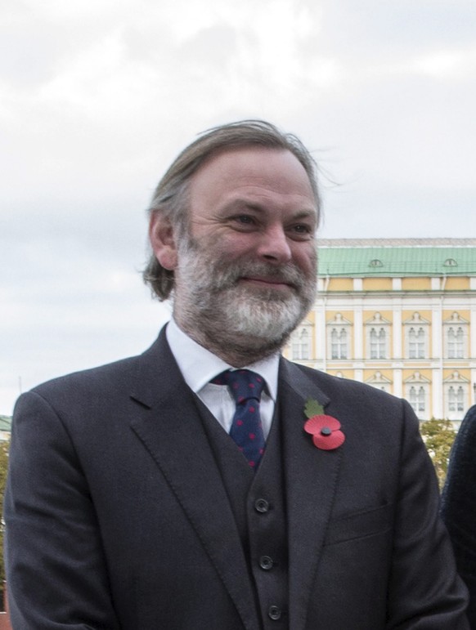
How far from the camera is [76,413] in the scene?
3.63 metres

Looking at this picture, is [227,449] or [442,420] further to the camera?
[442,420]

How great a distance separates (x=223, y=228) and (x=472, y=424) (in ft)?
2.86

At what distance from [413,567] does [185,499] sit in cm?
61

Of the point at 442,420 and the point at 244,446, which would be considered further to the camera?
the point at 442,420

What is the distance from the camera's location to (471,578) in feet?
12.1

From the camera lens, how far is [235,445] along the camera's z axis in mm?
3623

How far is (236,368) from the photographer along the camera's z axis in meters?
3.72

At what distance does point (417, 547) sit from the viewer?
11.8ft

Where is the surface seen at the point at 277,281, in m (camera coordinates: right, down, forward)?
(0.10, -0.09, 3.66)

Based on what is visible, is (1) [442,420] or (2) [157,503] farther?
(1) [442,420]

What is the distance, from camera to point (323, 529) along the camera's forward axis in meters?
3.59

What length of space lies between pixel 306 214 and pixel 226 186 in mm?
228

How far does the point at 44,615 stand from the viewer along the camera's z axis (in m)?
3.36

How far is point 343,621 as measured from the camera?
11.6ft

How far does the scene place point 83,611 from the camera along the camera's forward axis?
11.0ft

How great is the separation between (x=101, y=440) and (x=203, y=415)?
0.28 meters

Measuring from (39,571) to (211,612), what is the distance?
438mm

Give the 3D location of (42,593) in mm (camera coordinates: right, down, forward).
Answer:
(-473, 676, 3377)

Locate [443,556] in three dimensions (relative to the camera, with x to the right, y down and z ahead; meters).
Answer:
(0.54, 0.63, 3.62)

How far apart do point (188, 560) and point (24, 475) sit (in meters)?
0.46
